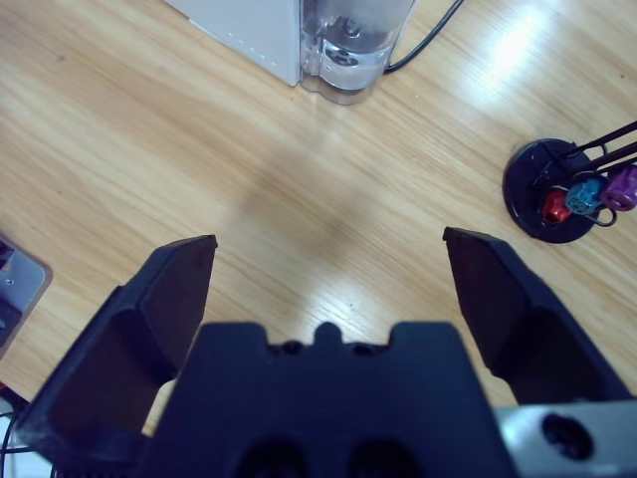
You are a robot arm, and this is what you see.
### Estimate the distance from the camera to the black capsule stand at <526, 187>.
0.302 metres

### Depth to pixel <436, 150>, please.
0.306 metres

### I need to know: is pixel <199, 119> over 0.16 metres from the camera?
yes

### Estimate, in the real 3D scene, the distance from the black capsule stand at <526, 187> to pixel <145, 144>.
0.379 metres

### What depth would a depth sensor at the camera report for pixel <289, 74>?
0.277 metres

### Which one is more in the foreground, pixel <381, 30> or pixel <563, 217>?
pixel <381, 30>

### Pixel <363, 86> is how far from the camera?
0.276 metres

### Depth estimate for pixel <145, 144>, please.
0.280 metres

